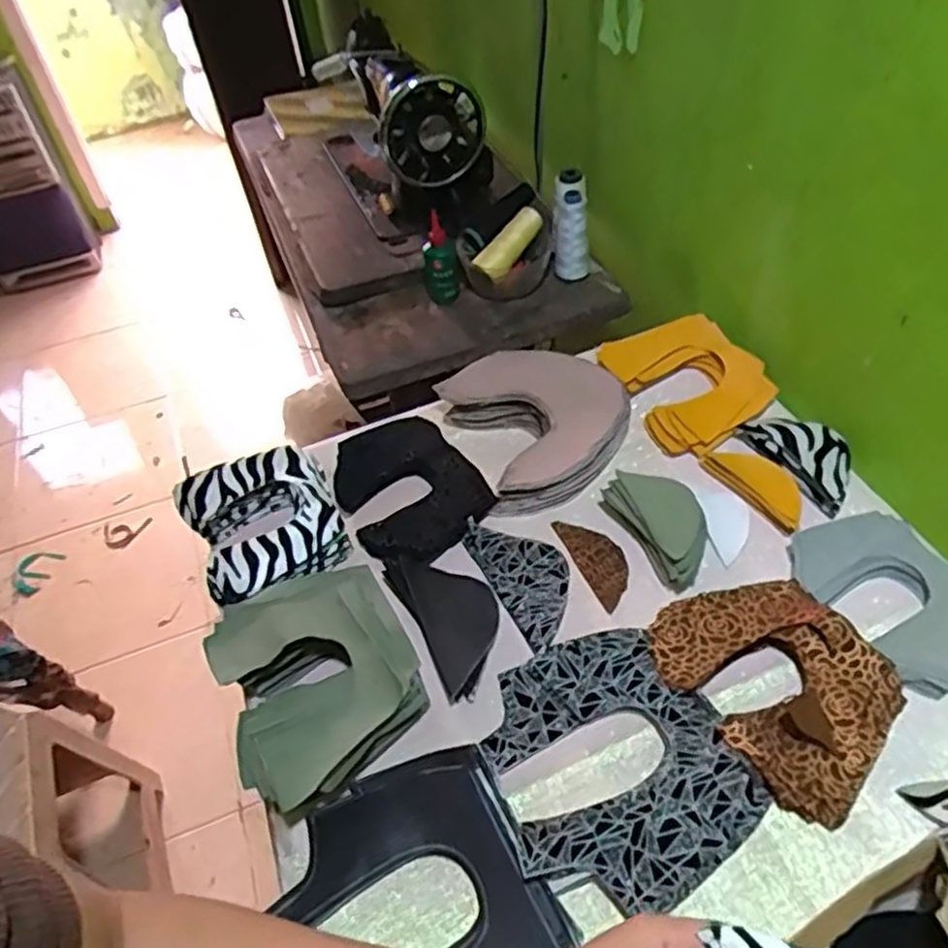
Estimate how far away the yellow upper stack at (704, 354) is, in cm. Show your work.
Opposite edges: (628, 337), (709, 452)
Actual size: about 15.3 cm
Apparent size = sqrt((709 - 628)^2 + (452 - 337)^2) = 141 px
Focal length: about 750 px
Depth = focal length * actual size / apparent size = 750 * 15.3 / 141 = 81.4 cm
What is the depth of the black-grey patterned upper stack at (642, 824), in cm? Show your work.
Opposite edges: (535, 656), (689, 895)
Actual size: about 20.9 cm
Apparent size = sqrt((689 - 535)^2 + (895 - 656)^2) = 284 px
Depth = focal length * actual size / apparent size = 750 * 20.9 / 284 = 55.2 cm
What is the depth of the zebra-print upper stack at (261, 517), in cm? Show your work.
Opposite edges: (206, 576), (344, 521)
Actual size: about 14.5 cm
Apparent size = sqrt((344 - 206)^2 + (576 - 521)^2) = 149 px
Depth = focal length * actual size / apparent size = 750 * 14.5 / 149 = 73.0 cm
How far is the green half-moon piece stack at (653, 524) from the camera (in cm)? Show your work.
Opposite edges: (617, 470), (698, 573)
Actual size: about 11.9 cm
Apparent size = sqrt((698 - 617)^2 + (573 - 470)^2) = 131 px
Depth = focal length * actual size / apparent size = 750 * 11.9 / 131 = 68.1 cm
